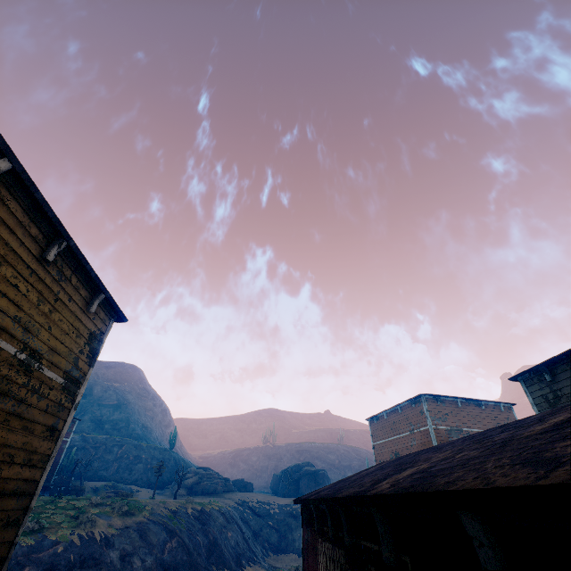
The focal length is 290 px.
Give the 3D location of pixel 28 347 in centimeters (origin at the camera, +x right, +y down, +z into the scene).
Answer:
(-454, 109, 504)

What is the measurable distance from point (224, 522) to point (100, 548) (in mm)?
13258

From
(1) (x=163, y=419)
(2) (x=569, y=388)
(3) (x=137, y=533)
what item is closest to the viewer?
(2) (x=569, y=388)

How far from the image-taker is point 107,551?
18.1 m

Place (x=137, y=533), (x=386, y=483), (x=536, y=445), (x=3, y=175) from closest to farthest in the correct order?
(x=536, y=445) → (x=386, y=483) → (x=3, y=175) → (x=137, y=533)

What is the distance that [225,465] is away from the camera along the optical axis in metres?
76.5

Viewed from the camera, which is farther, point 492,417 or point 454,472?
point 492,417

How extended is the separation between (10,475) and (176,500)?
30509 millimetres

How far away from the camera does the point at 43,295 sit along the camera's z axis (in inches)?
208

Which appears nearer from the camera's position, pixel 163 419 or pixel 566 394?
pixel 566 394

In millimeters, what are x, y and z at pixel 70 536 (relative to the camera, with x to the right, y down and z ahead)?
(-13396, 15614, 17750)

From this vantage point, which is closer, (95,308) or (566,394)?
(95,308)

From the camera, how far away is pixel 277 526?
35594 millimetres

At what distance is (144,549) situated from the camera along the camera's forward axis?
1988 centimetres

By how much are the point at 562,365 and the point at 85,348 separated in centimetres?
1437

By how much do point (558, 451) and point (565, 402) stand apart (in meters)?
11.3

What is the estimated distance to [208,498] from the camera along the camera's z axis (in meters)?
37.3

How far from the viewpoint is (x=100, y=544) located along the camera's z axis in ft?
59.8

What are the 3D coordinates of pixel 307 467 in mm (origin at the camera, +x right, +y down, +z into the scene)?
(3919, 32552, 51188)

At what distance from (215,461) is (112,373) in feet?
121

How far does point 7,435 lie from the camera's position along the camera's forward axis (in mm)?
4730

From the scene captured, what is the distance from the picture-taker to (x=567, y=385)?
30.9 feet

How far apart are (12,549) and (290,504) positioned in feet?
144
